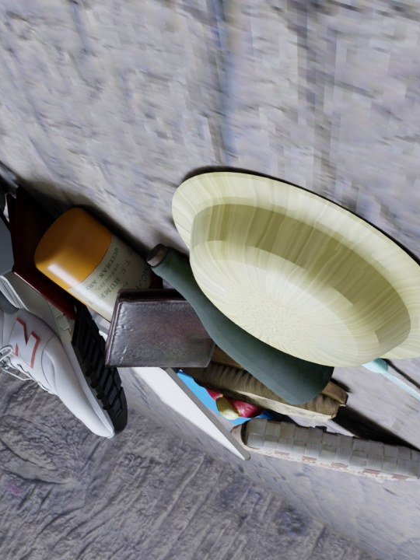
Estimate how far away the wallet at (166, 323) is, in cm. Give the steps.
Opposite edges: (106, 343), (214, 344)
True span parallel to the image plane ≈ 9.5 cm
Apparent span = √((214 - 106)² + (344 - 343)²) = 108 px
Focal length ≈ 710 px
Depth = focal length × true span / apparent span = 710 × 9.5 / 108 = 62.5 cm
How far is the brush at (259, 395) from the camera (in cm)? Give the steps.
Opposite edges: (182, 368), (336, 414)
True span parallel to the image plane ≈ 16.4 cm
Apparent span = √((336 - 182)² + (414 - 368)²) = 161 px
Depth = focal length × true span / apparent span = 710 × 16.4 / 161 = 72.3 cm
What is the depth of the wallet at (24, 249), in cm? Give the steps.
Opposite edges: (22, 188), (57, 309)
True span parallel to the image plane ≈ 12.1 cm
Apparent span = √((57 - 22)² + (309 - 188)²) = 126 px
Depth = focal length × true span / apparent span = 710 × 12.1 / 126 = 68.2 cm
